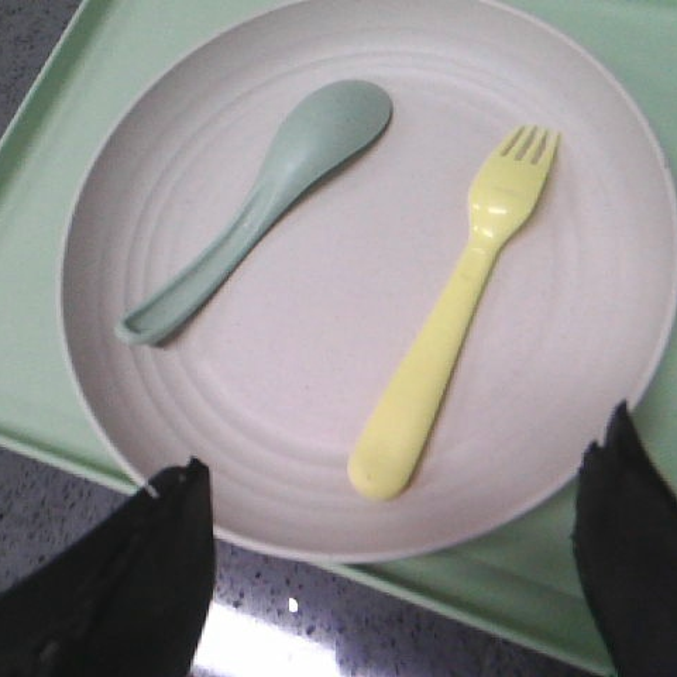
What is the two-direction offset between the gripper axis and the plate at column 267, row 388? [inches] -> Left by 1.7 inches, then down by 1.8 inches.
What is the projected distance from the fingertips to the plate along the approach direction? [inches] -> About 5.5 inches.
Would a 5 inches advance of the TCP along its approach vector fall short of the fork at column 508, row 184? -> Yes.
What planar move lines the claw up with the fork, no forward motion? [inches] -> Right by 1.9 inches, then up by 1.0 inches.
